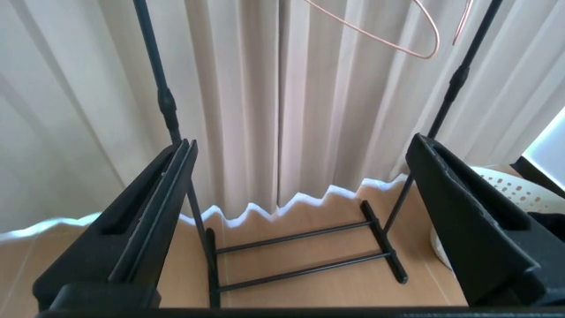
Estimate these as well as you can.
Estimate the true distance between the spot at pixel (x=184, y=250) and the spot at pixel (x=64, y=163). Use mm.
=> 575
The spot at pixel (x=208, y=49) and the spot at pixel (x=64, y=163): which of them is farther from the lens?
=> spot at pixel (x=64, y=163)
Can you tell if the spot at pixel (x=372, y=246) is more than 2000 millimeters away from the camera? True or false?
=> False.
